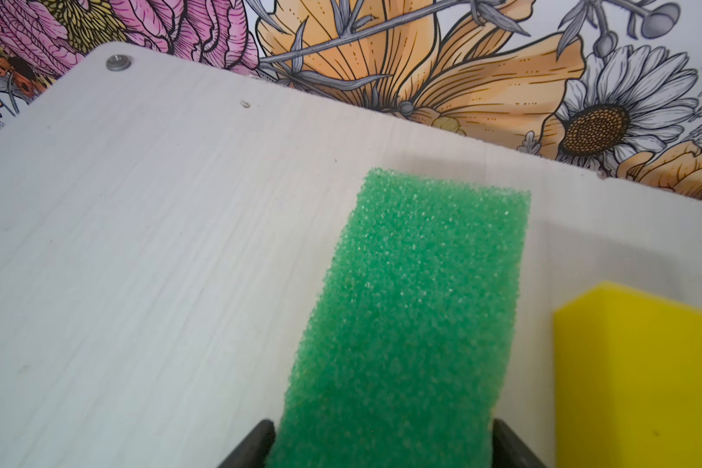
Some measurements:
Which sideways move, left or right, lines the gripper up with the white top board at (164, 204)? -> left
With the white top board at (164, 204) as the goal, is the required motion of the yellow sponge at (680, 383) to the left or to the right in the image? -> left
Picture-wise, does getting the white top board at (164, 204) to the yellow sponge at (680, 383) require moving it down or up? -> down
